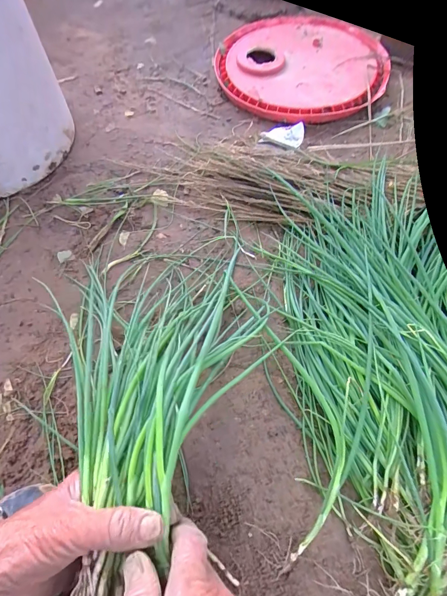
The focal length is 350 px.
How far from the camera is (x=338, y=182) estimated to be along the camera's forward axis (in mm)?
464

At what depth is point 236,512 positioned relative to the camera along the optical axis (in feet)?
1.09

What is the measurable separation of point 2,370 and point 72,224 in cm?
21.5

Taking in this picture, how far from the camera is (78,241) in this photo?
1.596 ft

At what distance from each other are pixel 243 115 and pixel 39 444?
564 millimetres

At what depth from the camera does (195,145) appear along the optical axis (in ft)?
1.82

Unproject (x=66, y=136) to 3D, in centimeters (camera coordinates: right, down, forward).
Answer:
(-24.7, -25.4, 54.6)

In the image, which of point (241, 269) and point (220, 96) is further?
point (220, 96)

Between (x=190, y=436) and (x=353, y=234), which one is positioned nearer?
(x=190, y=436)

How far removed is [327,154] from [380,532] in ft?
1.57

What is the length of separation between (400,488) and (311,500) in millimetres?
83

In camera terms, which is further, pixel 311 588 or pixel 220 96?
pixel 220 96

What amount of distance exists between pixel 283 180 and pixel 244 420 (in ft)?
1.04

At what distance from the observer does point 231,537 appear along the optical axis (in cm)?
32.5

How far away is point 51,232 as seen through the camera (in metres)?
0.50

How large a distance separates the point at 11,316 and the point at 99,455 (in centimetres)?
27.6

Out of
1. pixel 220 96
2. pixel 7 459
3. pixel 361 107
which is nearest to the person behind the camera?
pixel 7 459

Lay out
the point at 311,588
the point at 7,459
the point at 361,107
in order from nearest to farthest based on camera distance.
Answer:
the point at 311,588 < the point at 7,459 < the point at 361,107

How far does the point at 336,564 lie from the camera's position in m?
0.31

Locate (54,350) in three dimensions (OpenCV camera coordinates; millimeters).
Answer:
(-203, 62, 417)

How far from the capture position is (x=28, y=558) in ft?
0.66

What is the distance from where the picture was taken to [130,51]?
667mm

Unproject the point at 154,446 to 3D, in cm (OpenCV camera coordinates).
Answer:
(-4.8, 10.3, 24.3)
